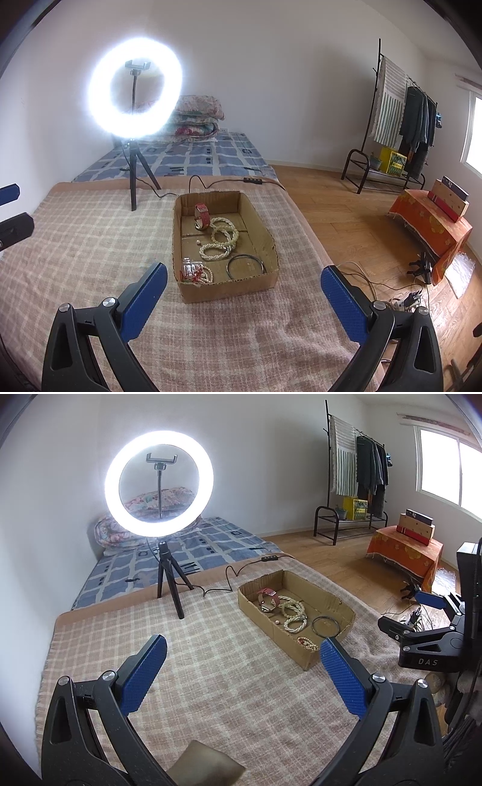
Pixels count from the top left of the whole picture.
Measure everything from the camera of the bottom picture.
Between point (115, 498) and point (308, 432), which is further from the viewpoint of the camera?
point (308, 432)

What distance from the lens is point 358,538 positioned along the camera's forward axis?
79.93 inches

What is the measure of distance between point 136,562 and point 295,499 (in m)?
1.83

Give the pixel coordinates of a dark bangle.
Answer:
(325, 625)

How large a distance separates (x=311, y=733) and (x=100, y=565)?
1.24 meters

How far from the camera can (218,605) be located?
51.1cm

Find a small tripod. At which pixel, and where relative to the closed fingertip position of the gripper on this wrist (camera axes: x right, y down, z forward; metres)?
(169, 581), offset (-0.191, -0.042, 0.337)

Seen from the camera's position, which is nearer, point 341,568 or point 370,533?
point 341,568

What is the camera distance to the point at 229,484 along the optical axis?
62.26 inches

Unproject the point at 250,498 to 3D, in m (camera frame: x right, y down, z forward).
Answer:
(0.095, -0.868, 1.745)

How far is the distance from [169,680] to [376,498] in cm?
279.2

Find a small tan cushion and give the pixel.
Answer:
(205, 765)

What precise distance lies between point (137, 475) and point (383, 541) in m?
2.23

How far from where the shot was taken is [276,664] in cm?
33.9

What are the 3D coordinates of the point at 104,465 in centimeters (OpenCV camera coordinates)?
(-114.2, -98.5, 98.5)

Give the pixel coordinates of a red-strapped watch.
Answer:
(267, 599)

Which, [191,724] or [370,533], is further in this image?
[370,533]

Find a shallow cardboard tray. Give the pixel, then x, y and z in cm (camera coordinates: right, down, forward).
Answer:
(330,602), at (22.3, 4.6, 42.8)

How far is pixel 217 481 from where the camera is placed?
1528 mm

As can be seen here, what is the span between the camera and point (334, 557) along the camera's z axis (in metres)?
1.53

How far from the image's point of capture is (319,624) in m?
0.41

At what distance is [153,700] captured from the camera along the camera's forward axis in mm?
268
